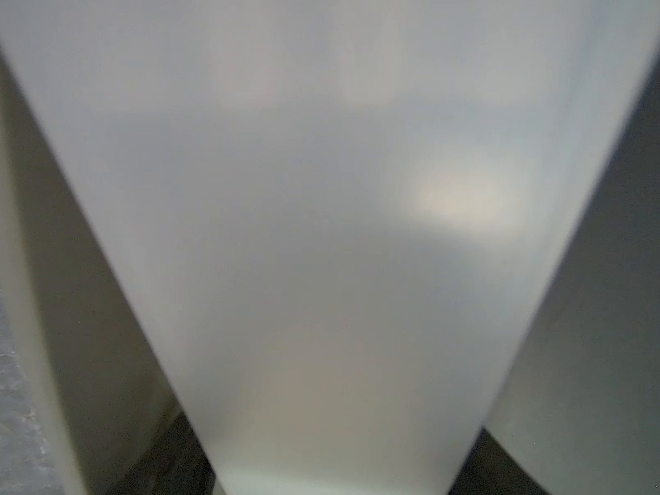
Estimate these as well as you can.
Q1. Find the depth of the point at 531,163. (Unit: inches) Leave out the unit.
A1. 1.8

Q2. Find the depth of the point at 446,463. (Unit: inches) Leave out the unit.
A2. 2.8

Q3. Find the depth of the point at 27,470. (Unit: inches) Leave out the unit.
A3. 6.4

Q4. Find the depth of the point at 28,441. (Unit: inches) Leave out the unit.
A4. 6.2

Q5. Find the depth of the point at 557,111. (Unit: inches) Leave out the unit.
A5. 1.7

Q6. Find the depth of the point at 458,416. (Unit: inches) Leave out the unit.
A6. 2.6

